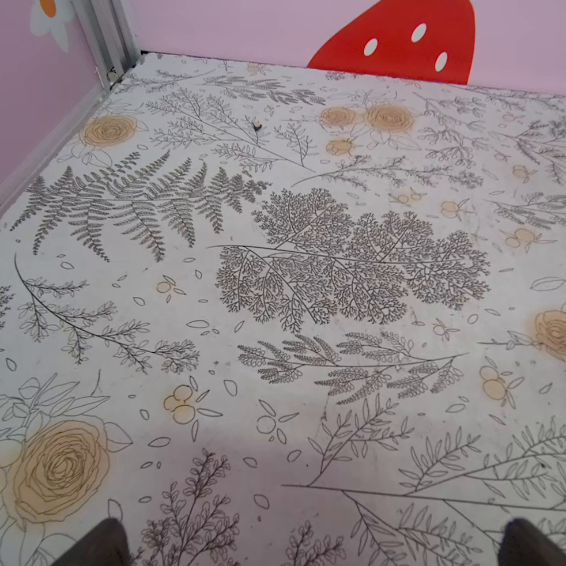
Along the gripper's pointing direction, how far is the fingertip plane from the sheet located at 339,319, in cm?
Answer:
13.0 centimeters
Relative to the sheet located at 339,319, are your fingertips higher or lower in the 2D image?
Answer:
lower
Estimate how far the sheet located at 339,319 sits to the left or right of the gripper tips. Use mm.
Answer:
right: 11 millimeters
